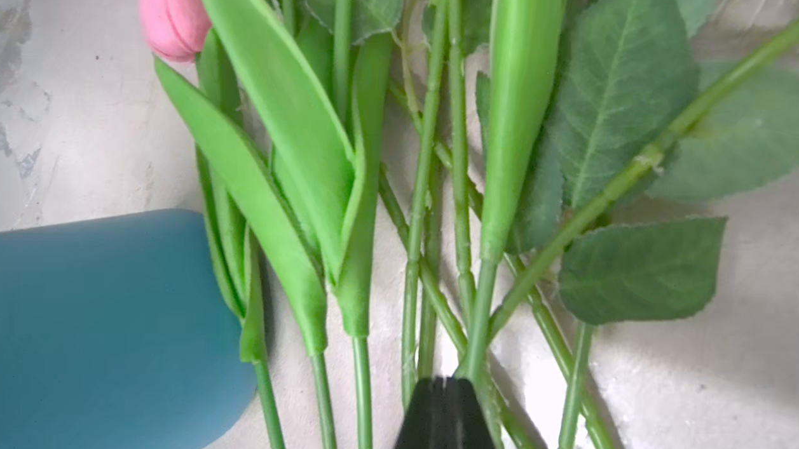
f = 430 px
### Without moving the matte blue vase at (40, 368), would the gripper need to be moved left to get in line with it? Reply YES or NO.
YES

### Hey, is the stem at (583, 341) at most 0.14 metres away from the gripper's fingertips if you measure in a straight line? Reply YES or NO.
YES

